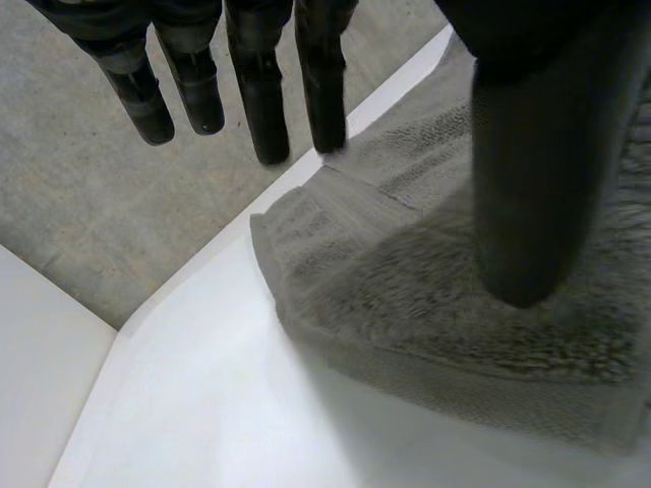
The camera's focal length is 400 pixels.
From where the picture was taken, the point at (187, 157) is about 59.0 cm away.
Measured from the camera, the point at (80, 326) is 54.6 cm away.
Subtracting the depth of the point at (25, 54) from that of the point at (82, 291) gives 9.2 cm.
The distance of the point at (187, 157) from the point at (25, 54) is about 22.8 cm.
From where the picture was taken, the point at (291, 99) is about 60.9 cm away.
